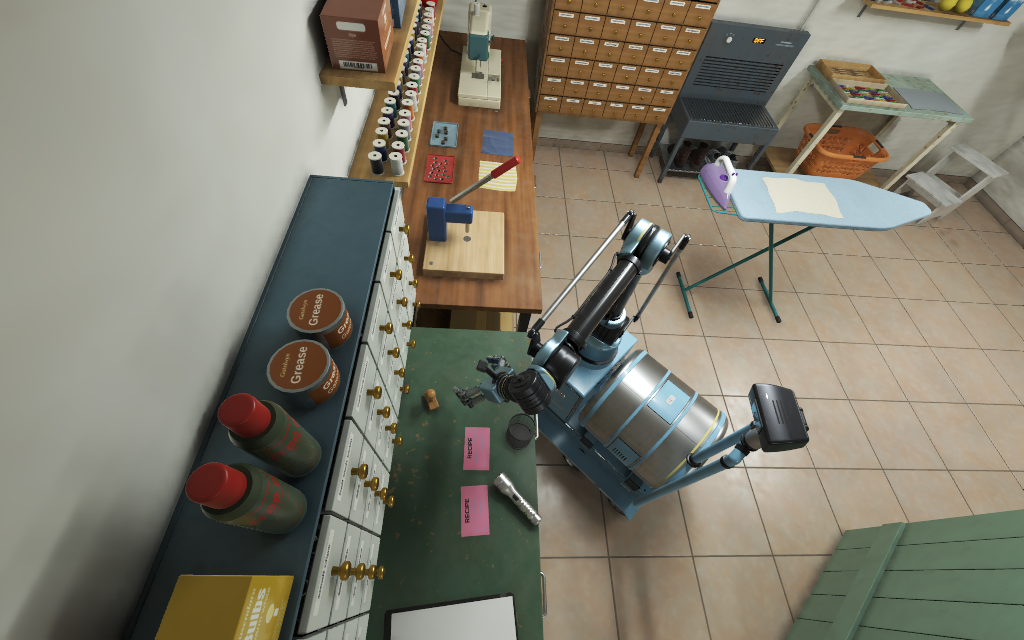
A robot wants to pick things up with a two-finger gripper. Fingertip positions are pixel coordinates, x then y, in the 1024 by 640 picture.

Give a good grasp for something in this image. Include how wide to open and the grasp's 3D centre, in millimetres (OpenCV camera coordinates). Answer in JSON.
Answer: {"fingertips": [[217, 437], [283, 402]], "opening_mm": 64, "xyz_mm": [-262, 100, 402]}

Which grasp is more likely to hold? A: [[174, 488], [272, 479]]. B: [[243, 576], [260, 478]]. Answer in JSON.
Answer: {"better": "A", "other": "slips"}

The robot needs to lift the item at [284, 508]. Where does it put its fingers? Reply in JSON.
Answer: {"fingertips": [[206, 521], [247, 460]]}

